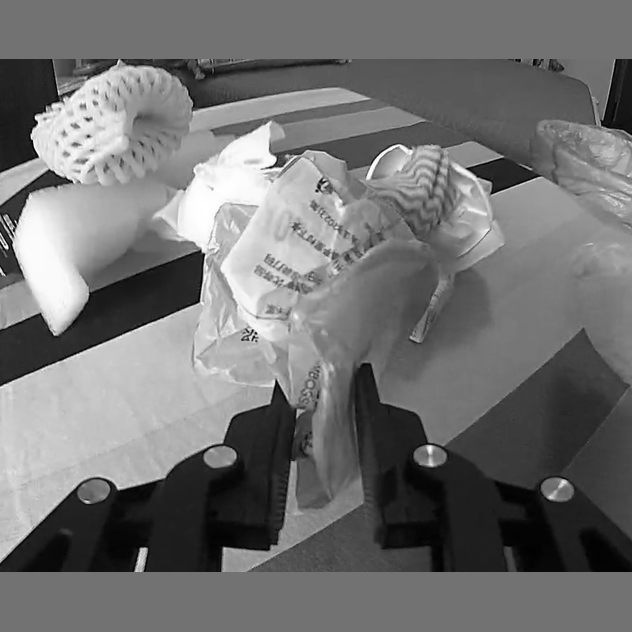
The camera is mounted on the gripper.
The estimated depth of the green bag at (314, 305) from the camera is 4.2 in.
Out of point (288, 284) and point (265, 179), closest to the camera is point (288, 284).
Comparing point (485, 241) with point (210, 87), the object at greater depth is point (210, 87).
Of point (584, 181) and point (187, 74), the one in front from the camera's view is point (584, 181).
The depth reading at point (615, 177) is 10.9 in.
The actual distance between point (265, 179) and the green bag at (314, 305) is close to 4.1 in.
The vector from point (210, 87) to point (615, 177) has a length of 48.5 in.
